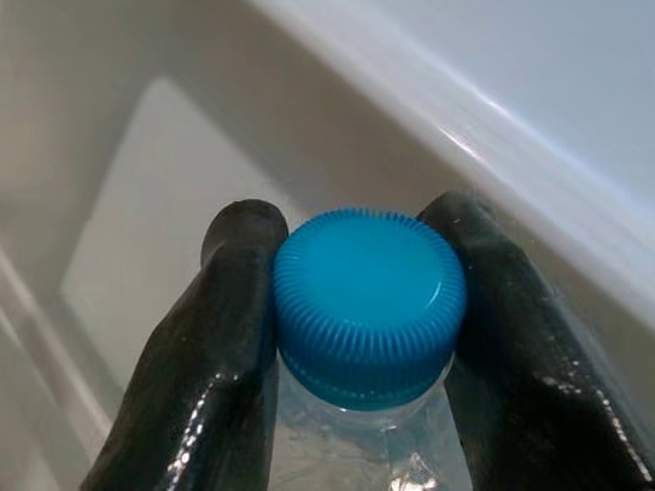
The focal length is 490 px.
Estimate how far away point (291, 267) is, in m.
0.072
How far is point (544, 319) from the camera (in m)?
0.062
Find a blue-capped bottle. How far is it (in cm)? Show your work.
Position in the image: (368, 282)
Opposite edges: (280, 350), (452, 350)
Span in the image = 452 − 280 = 172 px
True span ≈ 2.4 cm
Distance from the camera = focal length × true span ÷ span in the image = 490 × 2.4 ÷ 172 = 6.8 cm
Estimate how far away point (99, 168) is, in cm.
32.5
